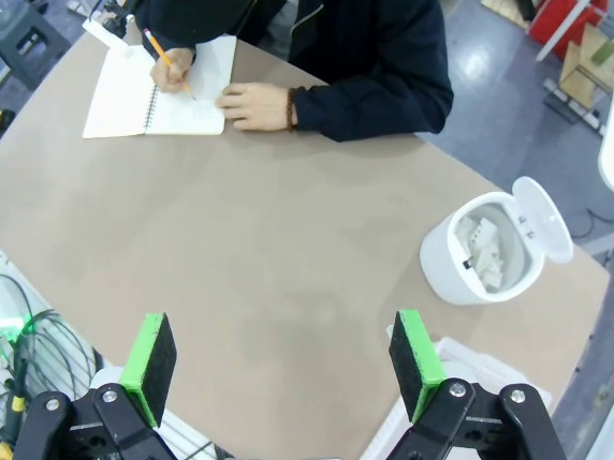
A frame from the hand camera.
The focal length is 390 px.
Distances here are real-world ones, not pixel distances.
the spot at (334, 438) distance from the spot at (356, 349): 14.3 cm
depth reading for the spot at (483, 61): 169.2 cm
depth of the spot at (334, 438): 52.9 cm
est. distance the spot at (87, 365) to the spot at (246, 298): 42.5 cm
